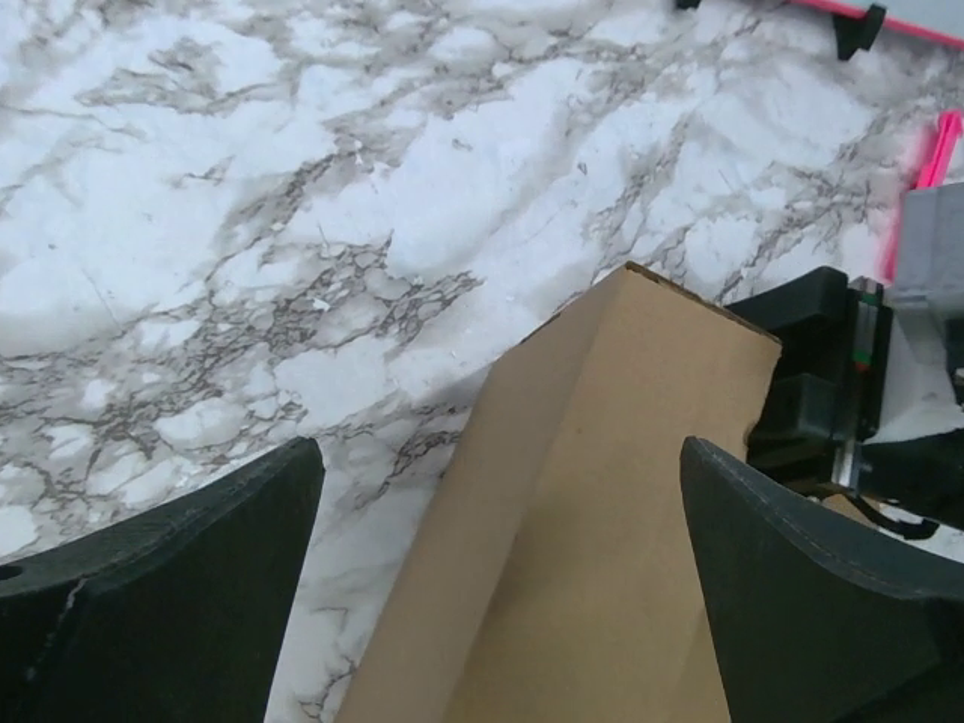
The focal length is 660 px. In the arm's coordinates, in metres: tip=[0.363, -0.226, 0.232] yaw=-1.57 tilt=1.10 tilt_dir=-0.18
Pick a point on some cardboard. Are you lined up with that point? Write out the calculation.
Cardboard: at (544, 621)
Spot straight below the gripper: (376, 480)
Error right in the picture ≈ 0.024 m
Error up in the picture ≈ -0.044 m
Picture right, in the arm's axes = (cos(yaw), sin(yaw)) = (cos(-1.57), sin(-1.57)) = (0.001, -1.000)
Picture up, in the arm's axes = (-sin(yaw), cos(yaw)) = (1.000, 0.001)
Move = error right × picture right + error up × picture up = 0.024 × (0.001, -1.000) + (-0.044) × (1.000, 0.001) = (-0.044, -0.024) m
New position = tip + move = (0.363, -0.226) + (-0.044, -0.024) = (0.319, -0.250) m
Length of the move = √((-0.044)² + (-0.024)²) = 0.050 m
Lined up (within 0.02 m)? 0.050 ≥ 0.02, so no
